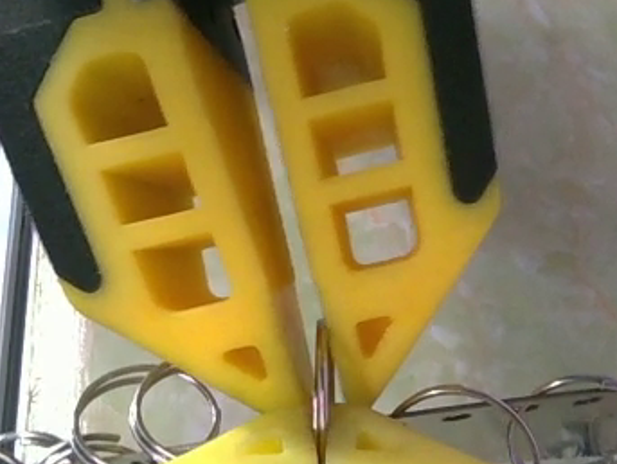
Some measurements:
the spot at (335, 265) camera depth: 9 cm
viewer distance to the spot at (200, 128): 8 cm
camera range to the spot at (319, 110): 8 cm
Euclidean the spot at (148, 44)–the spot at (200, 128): 1 cm
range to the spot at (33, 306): 32 cm
